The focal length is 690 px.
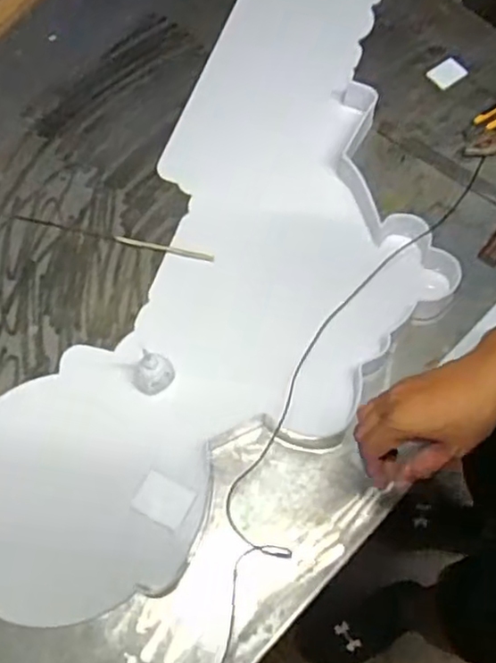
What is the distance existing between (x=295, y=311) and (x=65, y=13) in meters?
0.671

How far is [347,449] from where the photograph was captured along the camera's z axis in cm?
82.9

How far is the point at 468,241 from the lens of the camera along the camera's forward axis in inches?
36.88

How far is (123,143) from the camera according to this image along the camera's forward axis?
1020 millimetres

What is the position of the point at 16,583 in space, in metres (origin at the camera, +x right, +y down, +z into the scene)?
(-0.252, 0.274, 0.770)

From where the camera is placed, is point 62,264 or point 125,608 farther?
point 62,264

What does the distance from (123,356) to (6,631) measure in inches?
12.89

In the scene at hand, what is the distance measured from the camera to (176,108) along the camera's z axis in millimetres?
1061

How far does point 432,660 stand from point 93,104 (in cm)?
124.6

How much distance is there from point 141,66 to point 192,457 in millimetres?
621

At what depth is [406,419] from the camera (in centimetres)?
56.9

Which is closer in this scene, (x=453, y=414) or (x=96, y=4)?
(x=453, y=414)

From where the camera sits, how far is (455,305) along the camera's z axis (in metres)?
0.906

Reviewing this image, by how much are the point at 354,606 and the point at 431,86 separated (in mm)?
1026

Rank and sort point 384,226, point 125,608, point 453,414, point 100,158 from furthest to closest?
point 100,158 > point 384,226 > point 125,608 > point 453,414

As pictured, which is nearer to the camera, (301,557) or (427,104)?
(301,557)

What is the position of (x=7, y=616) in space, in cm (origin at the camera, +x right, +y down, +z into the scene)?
(-25.8, 30.5, 76.2)

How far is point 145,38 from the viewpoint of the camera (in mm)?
1085

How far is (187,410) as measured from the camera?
849mm

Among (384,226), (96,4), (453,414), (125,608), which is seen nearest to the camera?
(453,414)

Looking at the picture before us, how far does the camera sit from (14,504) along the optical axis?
2.566 ft

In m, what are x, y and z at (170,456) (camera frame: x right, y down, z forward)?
(-0.091, 0.147, 0.824)

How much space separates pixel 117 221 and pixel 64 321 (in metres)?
0.162
